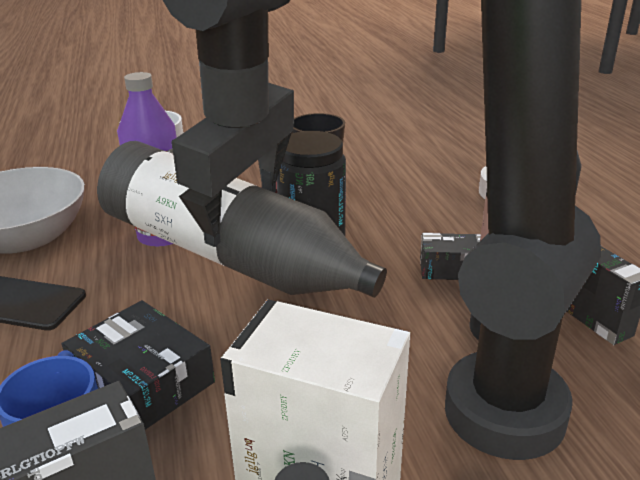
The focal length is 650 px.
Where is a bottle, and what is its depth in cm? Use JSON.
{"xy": [248, 226], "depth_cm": 61.4}
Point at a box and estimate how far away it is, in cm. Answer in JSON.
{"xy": [146, 359], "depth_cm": 56.5}
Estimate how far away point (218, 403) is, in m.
0.581
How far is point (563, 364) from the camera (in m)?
0.617
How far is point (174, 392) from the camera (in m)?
0.566
